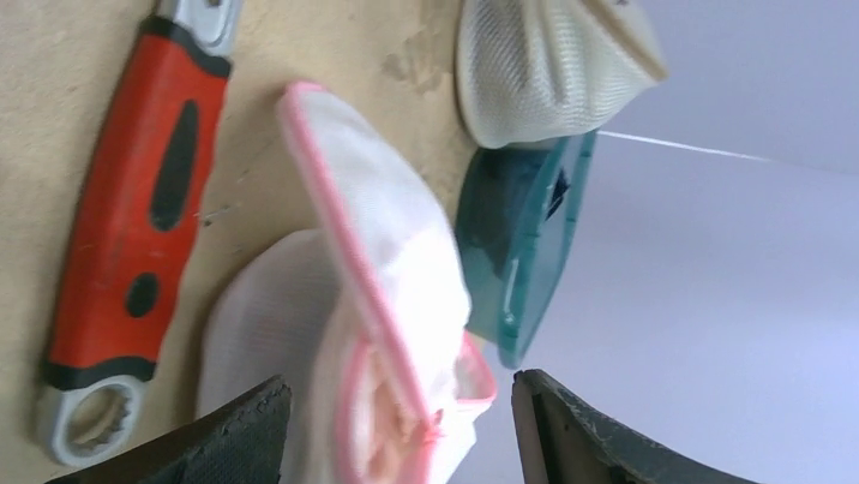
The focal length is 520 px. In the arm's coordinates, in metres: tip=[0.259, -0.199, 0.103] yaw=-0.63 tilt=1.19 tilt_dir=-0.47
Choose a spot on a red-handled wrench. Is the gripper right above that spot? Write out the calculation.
Red-handled wrench: at (126, 240)
Going straight down, the gripper lands at: (179, 307)
Offset right in the image ≈ -0.009 m
Offset up in the image ≈ 0.032 m
Image right, in the arm's axes = (cos(yaw), sin(yaw)) = (cos(-0.63), sin(-0.63)) = (0.808, -0.589)
Image up, in the arm's axes = (-sin(yaw), cos(yaw)) = (0.589, 0.808)
Move = offset right × image right + offset up × image up = -0.009 × (0.808, -0.589) + 0.032 × (0.589, 0.808) = (0.012, 0.031) m
Goal = tip + move = (0.259, -0.199) + (0.012, 0.031) = (0.271, -0.168) m
Distance to move = √(0.012² + 0.031²) = 0.033 m
Lined up (within 0.02 m)? 0.033 ≥ 0.02, so no
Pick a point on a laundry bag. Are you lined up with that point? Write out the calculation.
Laundry bag: at (389, 276)
Going straight down, the gripper lands at: (179, 307)
Offset right in the image ≈ 0.034 m
Offset up in the image ≈ 0.006 m
Image right, in the arm's axes = (cos(yaw), sin(yaw)) = (cos(-0.63), sin(-0.63)) = (0.808, -0.589)
Image up, in the arm's axes = (-sin(yaw), cos(yaw)) = (0.589, 0.808)
Move = offset right × image right + offset up × image up = 0.034 × (0.808, -0.589) + 0.006 × (0.589, 0.808) = (0.031, -0.015) m
Goal = tip + move = (0.259, -0.199) + (0.031, -0.015) = (0.290, -0.214) m
Distance to move = √(0.031² + (-0.015)²) = 0.034 m
Lined up (within 0.02 m)? 0.034 ≥ 0.02, so no
